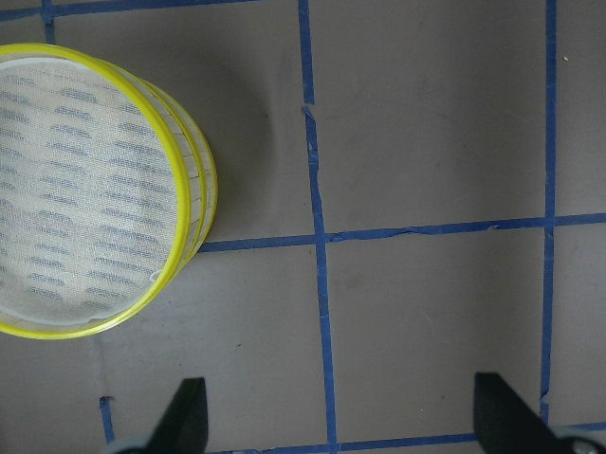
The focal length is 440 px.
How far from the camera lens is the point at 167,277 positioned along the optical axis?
0.33 meters

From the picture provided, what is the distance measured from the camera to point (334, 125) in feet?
1.43

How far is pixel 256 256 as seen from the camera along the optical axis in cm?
45.7

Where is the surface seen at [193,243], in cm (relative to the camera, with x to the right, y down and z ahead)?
(-9.3, 1.4, 37.8)

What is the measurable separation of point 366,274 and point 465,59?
0.23m

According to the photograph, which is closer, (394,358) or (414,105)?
(414,105)

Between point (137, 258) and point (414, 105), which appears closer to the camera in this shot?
point (137, 258)

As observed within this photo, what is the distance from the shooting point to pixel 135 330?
0.47 metres

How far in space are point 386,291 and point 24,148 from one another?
13.96 inches

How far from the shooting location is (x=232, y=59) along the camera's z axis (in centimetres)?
42.4

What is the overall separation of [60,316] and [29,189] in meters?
0.11

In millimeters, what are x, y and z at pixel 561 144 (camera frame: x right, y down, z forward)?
(259, -83, 439)

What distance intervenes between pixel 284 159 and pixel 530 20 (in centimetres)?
27.1

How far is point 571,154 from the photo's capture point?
441 mm

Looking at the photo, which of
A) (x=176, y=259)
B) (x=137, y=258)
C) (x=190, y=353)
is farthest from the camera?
(x=190, y=353)

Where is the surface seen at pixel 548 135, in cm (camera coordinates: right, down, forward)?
(24.4, -9.2, 43.7)

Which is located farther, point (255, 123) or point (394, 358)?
point (394, 358)

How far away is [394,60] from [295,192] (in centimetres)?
16.0

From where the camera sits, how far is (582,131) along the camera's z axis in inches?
17.19

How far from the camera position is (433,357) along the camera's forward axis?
0.48 metres

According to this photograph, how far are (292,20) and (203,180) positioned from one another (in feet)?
0.58

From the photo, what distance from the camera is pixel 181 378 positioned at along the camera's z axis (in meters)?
0.48

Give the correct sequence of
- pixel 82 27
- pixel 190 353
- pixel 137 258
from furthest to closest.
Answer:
pixel 190 353 > pixel 82 27 > pixel 137 258
